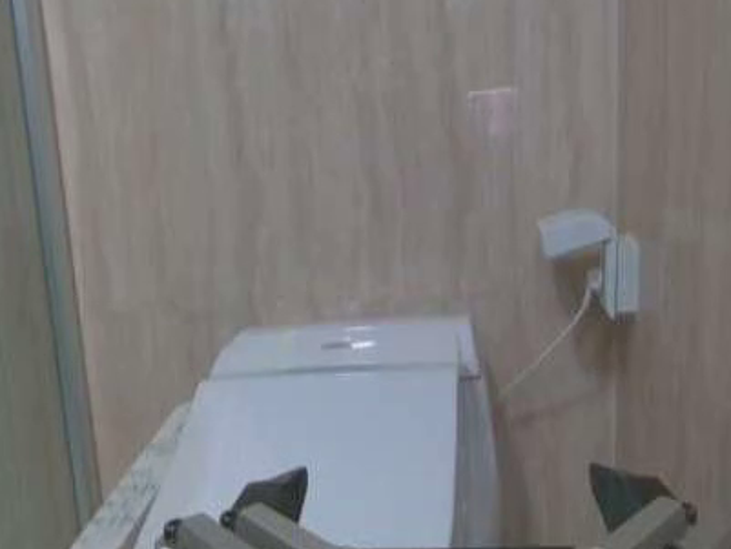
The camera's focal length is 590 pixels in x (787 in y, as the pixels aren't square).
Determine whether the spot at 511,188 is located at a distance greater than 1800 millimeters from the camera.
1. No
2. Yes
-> 1.
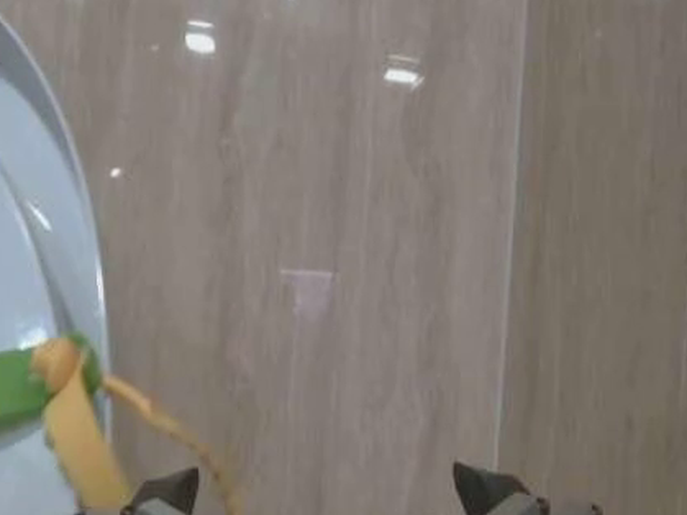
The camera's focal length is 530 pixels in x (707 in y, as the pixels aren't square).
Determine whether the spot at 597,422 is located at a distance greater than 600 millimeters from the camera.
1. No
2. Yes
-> 1.
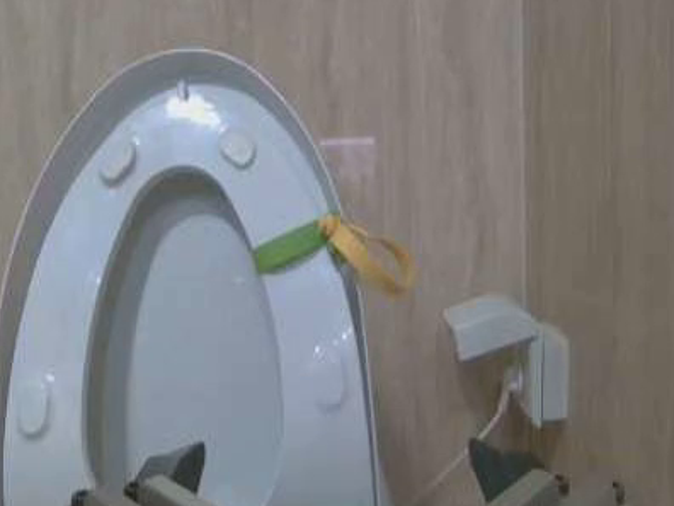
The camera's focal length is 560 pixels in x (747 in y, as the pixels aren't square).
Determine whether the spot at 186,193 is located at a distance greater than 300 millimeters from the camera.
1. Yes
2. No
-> 1.
